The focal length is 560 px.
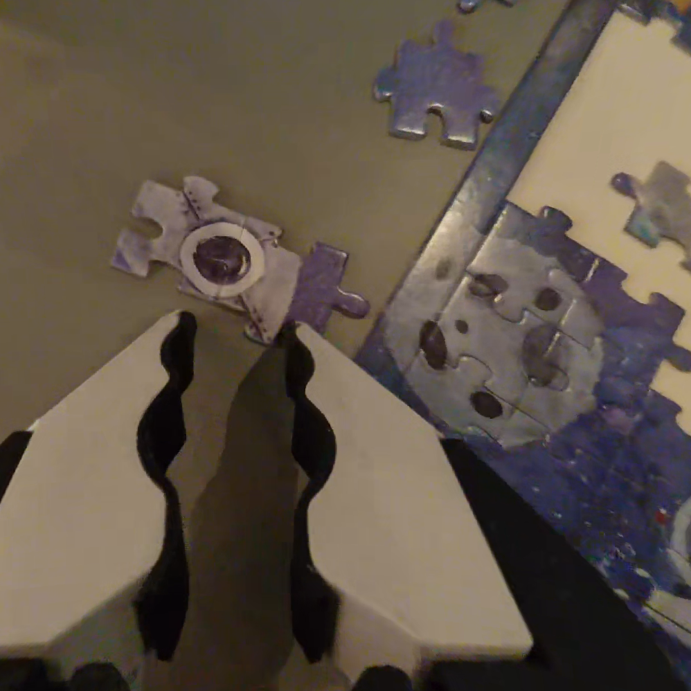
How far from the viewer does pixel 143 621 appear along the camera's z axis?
6.4 cm

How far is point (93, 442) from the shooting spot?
8.7 centimetres

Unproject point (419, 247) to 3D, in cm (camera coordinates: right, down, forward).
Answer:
(2.0, -2.8, 17.2)

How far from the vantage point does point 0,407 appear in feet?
0.429

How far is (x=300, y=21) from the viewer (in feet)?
0.586

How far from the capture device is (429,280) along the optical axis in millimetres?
170

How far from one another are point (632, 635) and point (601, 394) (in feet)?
0.374

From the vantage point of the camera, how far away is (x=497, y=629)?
6.8cm

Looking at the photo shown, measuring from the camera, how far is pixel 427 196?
0.578 feet

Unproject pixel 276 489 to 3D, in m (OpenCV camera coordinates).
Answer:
(-0.019, 0.039, 0.145)

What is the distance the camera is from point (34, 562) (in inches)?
2.56

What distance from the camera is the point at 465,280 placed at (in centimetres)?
17.3

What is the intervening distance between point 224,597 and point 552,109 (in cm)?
17.6

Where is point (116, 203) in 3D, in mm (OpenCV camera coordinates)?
(-65, -40, 151)
